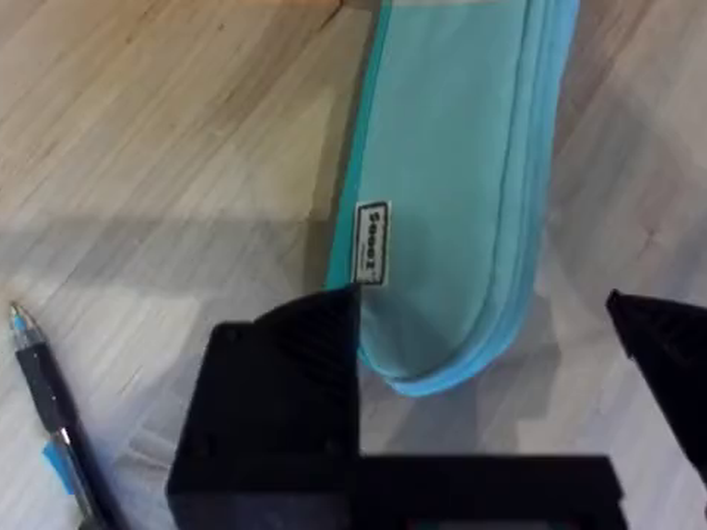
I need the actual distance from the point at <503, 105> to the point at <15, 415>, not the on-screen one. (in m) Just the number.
0.219
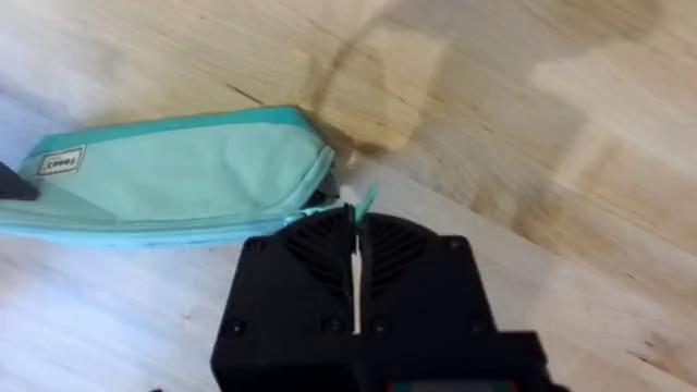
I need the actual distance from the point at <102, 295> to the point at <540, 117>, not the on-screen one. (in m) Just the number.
0.403
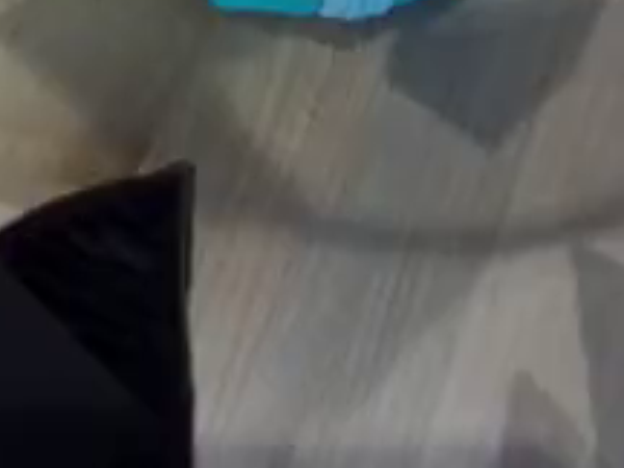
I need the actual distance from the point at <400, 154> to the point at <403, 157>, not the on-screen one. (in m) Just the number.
0.001
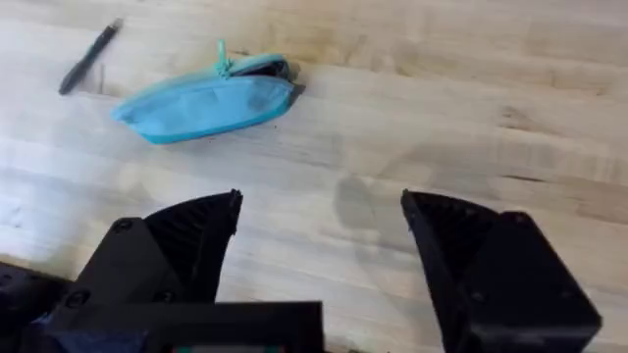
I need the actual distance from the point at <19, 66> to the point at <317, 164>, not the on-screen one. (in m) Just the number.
0.503
